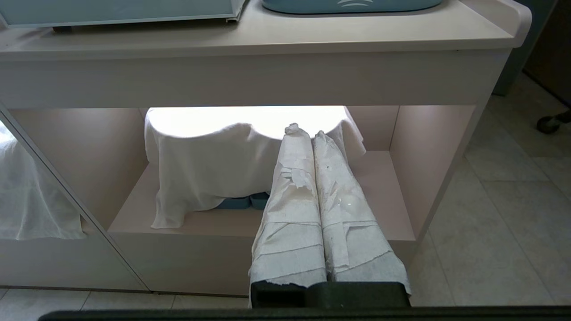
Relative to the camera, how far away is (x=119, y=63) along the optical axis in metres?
0.437

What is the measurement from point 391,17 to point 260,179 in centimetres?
44.6

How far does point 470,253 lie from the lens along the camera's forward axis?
1145 millimetres

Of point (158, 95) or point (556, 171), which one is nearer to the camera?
point (158, 95)

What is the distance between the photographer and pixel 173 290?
40.11 inches

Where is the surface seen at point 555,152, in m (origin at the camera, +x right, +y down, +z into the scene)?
(1.413, -0.040, 1.504)

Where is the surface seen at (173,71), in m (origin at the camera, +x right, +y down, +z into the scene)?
(-0.173, -0.137, 0.441)

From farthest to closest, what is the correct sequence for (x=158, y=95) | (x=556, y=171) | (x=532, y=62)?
(x=532, y=62) > (x=556, y=171) > (x=158, y=95)

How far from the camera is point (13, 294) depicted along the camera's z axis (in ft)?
3.541

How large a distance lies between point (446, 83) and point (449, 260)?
0.948m

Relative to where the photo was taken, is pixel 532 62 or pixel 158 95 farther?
pixel 532 62

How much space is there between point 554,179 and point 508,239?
1.578 feet

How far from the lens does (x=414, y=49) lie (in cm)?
39.4

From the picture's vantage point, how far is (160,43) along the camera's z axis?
1.396 feet

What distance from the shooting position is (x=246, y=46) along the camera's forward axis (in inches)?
16.00

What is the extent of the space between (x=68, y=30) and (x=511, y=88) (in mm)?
2342

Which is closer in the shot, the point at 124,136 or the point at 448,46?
the point at 448,46

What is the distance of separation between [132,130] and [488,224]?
143.6 cm

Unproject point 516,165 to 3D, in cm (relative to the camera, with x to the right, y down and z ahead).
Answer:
(116.7, 2.7, 145.0)

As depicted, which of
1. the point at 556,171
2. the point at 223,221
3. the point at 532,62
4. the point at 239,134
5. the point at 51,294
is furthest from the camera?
the point at 532,62

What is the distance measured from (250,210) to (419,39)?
0.593m

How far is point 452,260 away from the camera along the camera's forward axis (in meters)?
1.129

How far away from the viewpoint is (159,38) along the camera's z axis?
1.442ft
